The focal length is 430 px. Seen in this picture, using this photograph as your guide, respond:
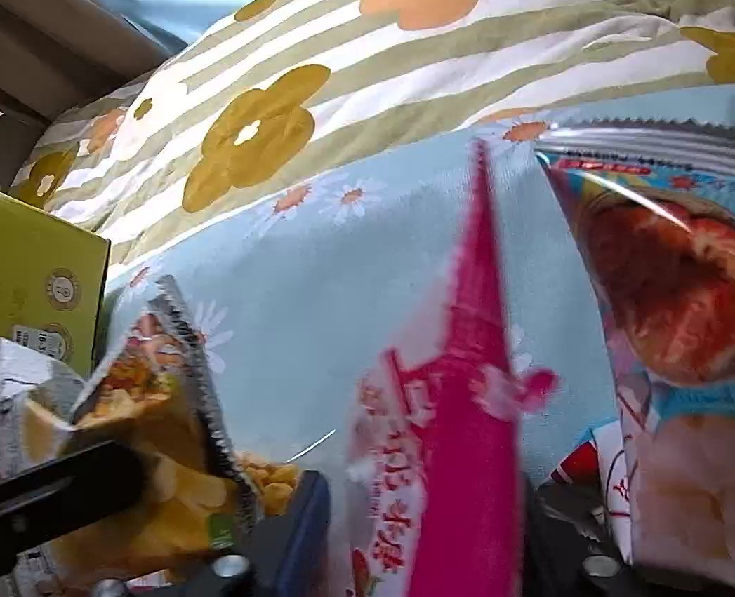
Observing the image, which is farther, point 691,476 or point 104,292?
point 104,292

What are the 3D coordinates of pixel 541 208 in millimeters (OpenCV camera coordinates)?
(67, -38, 160)

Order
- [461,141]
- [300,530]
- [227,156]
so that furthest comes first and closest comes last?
[227,156], [461,141], [300,530]

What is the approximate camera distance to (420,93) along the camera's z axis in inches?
19.14

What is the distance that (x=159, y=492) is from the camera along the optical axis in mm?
99

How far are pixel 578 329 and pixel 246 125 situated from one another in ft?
2.108

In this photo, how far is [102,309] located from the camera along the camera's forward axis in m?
0.303

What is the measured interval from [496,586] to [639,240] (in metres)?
0.062

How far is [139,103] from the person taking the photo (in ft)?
3.025

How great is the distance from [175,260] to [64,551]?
22.1cm

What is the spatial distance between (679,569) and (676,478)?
0.019m

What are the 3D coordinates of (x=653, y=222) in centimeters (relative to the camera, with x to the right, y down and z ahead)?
(4.6, -1.5, 5.9)

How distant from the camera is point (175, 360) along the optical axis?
0.118 m

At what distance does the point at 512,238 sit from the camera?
0.160 meters

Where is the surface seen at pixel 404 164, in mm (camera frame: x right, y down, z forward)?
(17, -67, 208)

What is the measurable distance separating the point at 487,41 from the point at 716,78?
0.964ft

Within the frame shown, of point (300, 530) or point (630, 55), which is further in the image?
point (630, 55)

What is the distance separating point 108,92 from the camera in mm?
1248

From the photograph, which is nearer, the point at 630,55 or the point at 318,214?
the point at 318,214

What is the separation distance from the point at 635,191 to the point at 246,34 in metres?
0.975

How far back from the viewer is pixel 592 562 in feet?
0.202

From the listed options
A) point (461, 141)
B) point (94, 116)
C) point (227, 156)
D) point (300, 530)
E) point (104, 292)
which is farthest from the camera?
point (94, 116)

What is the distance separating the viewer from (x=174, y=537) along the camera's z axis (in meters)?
0.094
